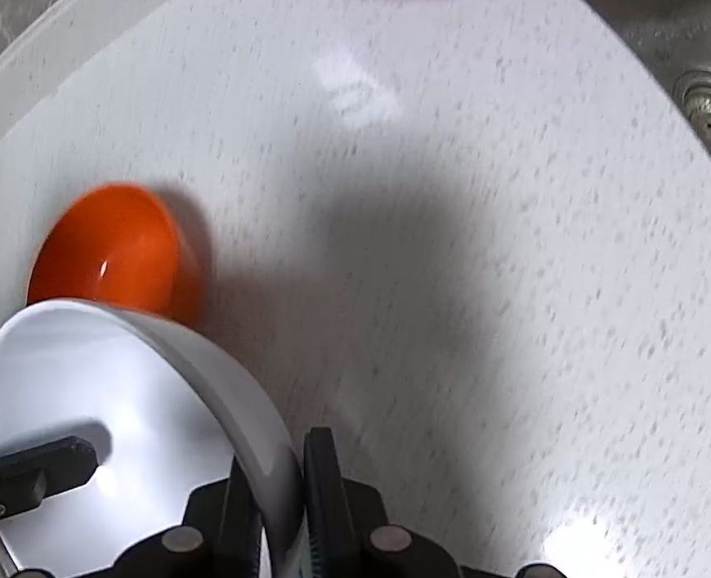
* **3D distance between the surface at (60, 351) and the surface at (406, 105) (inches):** 8.2
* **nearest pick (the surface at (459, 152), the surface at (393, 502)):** surface at (393, 502)
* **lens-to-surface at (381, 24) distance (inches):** 10.8
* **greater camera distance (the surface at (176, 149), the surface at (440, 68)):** surface at (176, 149)
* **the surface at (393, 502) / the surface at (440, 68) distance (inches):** 8.8
